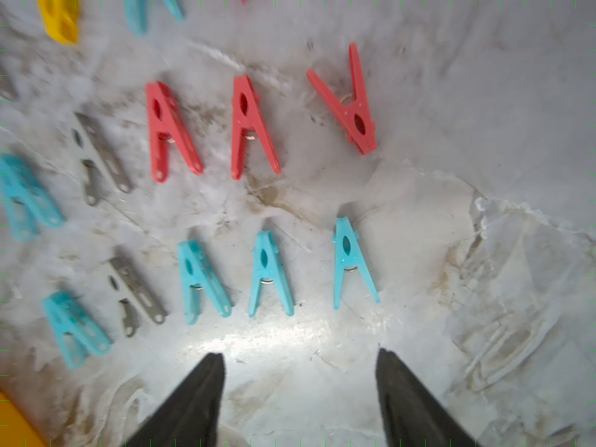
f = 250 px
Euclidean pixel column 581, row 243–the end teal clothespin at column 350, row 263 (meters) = 0.140
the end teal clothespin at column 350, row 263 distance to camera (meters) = 0.155
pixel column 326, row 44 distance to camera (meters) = 0.147
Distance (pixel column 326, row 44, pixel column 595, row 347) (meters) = 0.246
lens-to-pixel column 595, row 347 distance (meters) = 0.158
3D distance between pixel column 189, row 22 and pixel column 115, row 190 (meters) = 0.109
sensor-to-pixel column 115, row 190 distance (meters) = 0.165
